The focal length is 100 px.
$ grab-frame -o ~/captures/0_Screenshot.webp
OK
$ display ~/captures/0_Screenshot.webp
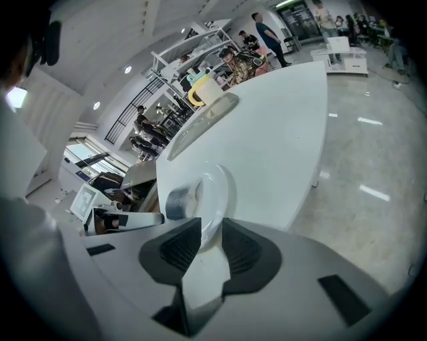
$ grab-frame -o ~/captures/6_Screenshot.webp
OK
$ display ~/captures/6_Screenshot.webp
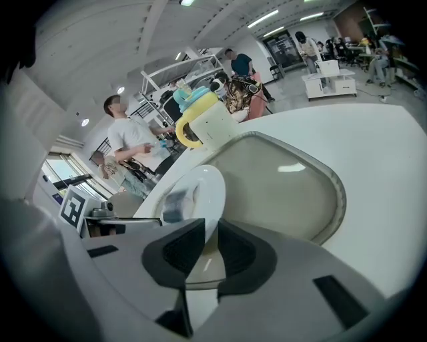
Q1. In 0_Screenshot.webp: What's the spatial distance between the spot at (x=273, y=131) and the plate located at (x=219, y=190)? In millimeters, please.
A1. 117 millimetres.

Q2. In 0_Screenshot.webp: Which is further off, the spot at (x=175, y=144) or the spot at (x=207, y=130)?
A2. The spot at (x=175, y=144).

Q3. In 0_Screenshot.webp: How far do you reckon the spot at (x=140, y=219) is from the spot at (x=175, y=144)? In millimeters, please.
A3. 418 millimetres.

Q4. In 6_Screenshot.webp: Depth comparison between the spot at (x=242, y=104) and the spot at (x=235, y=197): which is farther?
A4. The spot at (x=242, y=104).

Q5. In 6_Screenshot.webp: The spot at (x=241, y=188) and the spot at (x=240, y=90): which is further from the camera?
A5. The spot at (x=240, y=90).

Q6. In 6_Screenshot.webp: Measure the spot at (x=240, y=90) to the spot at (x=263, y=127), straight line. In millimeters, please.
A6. 1478 millimetres.

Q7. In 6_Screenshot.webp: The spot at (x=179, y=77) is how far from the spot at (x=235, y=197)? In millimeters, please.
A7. 2995 millimetres.

